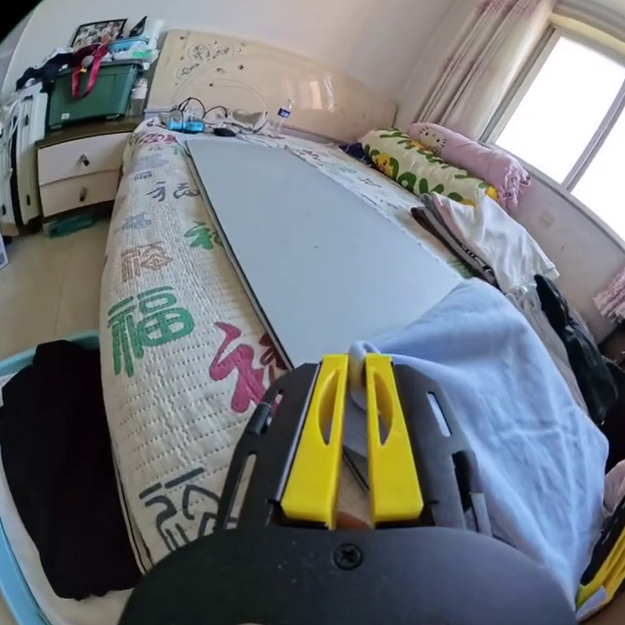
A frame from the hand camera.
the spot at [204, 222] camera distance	40.4 centimetres
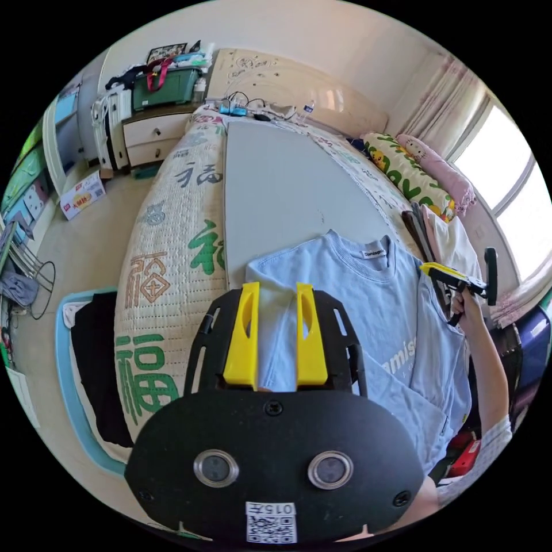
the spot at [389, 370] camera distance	18.8 centimetres
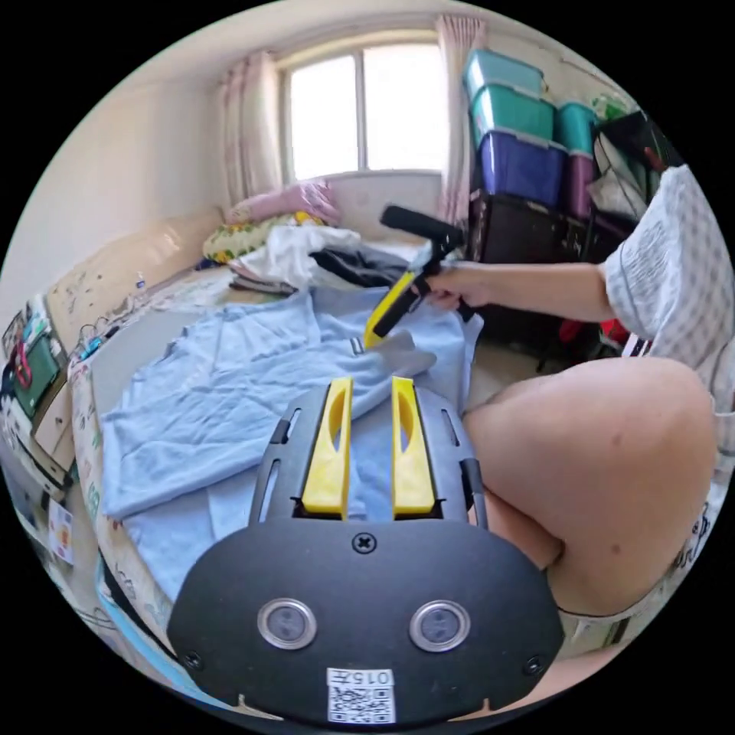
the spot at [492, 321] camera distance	110.1 centimetres
